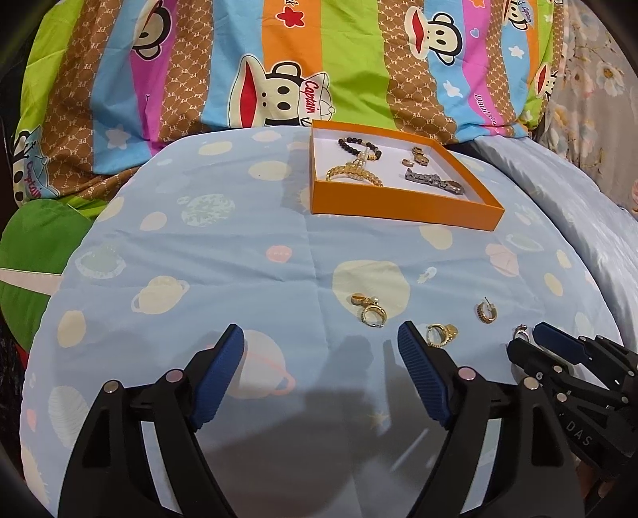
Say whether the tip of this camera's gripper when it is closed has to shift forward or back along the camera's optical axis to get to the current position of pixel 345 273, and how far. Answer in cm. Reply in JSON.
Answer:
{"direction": "forward", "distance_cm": 3.9}

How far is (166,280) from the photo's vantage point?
5.91 inches

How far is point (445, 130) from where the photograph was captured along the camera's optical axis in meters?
0.434

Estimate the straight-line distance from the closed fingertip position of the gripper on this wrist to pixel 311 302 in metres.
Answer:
0.023

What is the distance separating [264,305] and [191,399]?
0.285ft

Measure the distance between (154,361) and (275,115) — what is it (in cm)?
44.1

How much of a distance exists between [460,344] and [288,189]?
20.2 centimetres

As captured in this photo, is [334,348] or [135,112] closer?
[334,348]

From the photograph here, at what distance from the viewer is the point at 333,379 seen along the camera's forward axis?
0.390 feet

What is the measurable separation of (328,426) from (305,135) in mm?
371

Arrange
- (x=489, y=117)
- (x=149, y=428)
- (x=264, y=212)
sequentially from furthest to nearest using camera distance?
(x=489, y=117) → (x=264, y=212) → (x=149, y=428)

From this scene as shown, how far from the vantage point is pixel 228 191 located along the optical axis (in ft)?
0.747

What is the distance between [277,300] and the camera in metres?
0.150

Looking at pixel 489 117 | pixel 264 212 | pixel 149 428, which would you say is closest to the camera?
pixel 149 428

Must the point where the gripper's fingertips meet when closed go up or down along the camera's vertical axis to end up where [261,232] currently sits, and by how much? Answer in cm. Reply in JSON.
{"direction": "up", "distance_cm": 5.5}

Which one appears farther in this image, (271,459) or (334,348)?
(334,348)

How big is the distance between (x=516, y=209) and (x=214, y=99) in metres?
0.576

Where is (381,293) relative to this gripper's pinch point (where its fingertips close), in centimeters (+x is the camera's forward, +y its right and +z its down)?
(3.0, 4.2, -1.2)

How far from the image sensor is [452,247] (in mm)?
199

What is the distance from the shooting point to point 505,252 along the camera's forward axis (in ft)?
0.669

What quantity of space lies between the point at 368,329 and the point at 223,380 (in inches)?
3.48

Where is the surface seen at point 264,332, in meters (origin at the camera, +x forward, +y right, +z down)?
(0.134, -0.031, 0.042)

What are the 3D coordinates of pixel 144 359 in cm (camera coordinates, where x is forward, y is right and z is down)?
(11.0, -10.3, 6.0)

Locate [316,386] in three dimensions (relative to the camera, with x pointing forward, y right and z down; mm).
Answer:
(116, -1, 67)

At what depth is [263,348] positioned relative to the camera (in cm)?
12.8

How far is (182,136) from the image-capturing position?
402 mm

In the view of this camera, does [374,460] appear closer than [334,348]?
Yes
